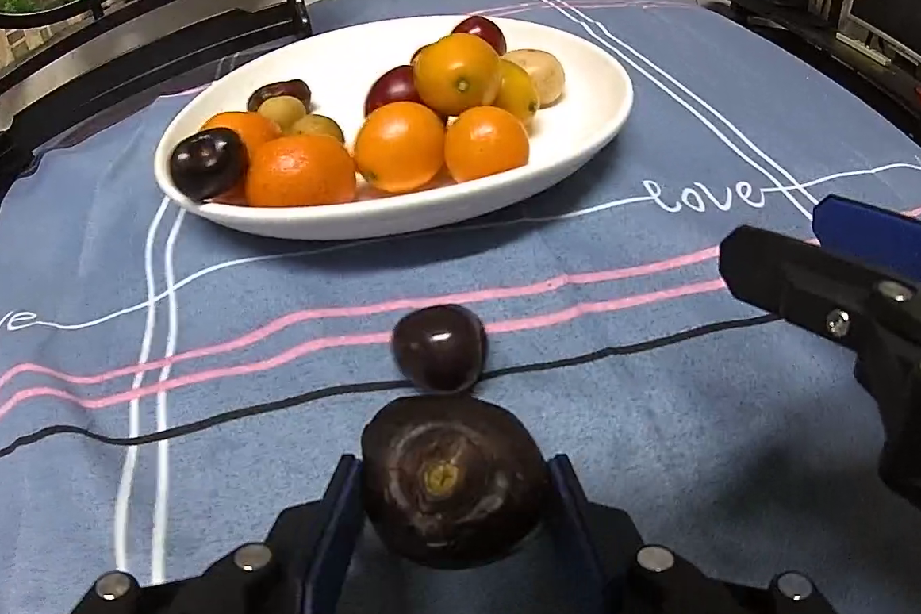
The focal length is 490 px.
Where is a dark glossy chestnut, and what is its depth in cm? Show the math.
Location: (441, 347)
Edge pixels: (390, 349), (488, 349)
Apparent span = 488 - 390 = 98 px
Physical span ~ 2.8 cm
Distance from the camera = focal length * physical span / apparent span = 490 * 2.8 / 98 = 14.0 cm
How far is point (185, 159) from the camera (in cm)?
15.0
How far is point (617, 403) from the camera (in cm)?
14.0
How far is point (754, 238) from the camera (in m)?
0.09
